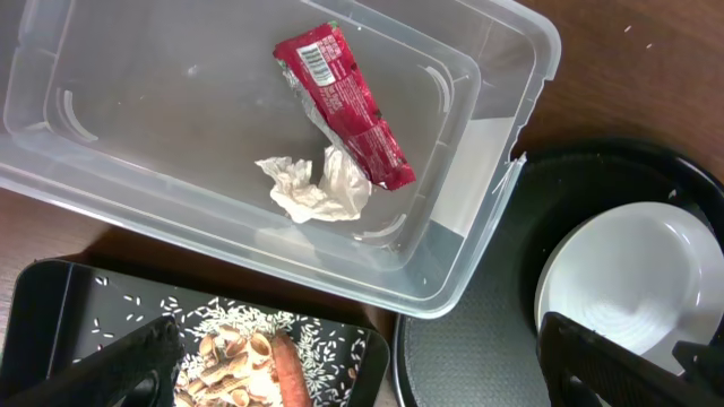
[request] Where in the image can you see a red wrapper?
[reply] (344,107)
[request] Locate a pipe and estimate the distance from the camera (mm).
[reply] No pipe in view, so I can't say.
